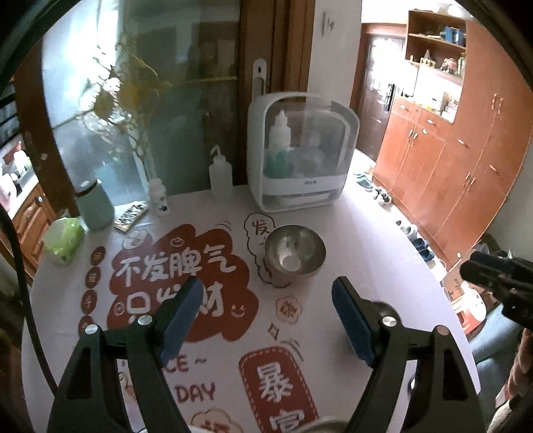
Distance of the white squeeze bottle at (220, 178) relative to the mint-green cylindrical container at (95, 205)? ~37.7 cm
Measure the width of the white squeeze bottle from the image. ~6.1 cm
